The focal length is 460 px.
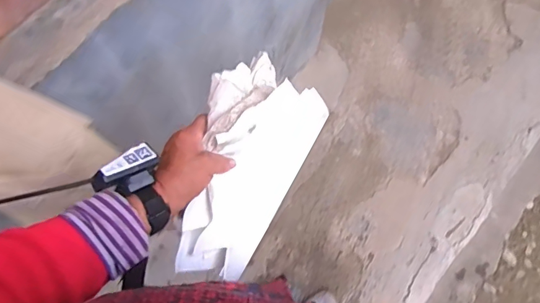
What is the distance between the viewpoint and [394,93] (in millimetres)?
1429

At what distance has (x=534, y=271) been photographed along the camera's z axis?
4.731 feet

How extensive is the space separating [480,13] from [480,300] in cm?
92.4

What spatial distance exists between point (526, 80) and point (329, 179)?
2.288ft

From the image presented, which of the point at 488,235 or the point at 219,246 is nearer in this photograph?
the point at 219,246

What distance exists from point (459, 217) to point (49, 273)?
46.08 inches

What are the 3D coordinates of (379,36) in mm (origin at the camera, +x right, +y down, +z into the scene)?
(350, -370, 1461)

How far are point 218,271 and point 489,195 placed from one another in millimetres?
1019

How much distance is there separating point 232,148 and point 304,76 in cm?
89.3

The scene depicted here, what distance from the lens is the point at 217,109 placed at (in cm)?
52.3

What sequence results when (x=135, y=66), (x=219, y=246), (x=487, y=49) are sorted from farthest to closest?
(x=487, y=49)
(x=135, y=66)
(x=219, y=246)

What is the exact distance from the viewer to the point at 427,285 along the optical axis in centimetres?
125.4

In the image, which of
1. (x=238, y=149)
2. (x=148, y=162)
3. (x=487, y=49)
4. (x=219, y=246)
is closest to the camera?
(x=148, y=162)

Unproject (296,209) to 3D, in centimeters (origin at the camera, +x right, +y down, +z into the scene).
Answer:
(7.6, 17.0, 132.2)

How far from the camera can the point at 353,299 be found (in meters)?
1.253

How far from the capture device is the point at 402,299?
1.248 metres

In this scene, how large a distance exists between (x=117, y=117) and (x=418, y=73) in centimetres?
102.9

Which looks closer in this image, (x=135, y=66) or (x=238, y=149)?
(x=238, y=149)

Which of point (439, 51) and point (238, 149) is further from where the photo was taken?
point (439, 51)

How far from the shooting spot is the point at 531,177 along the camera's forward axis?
150.9 centimetres

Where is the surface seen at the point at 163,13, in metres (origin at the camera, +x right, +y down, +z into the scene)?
(-0.149, -0.193, 0.637)

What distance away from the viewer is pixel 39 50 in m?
0.532

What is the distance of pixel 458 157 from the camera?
136.8cm
